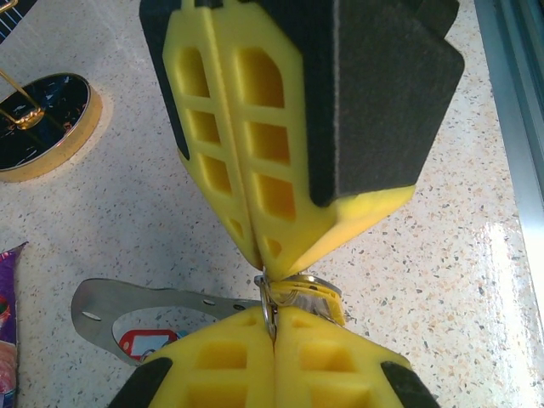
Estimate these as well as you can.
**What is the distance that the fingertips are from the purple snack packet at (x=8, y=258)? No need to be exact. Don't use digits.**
Thirty-one centimetres

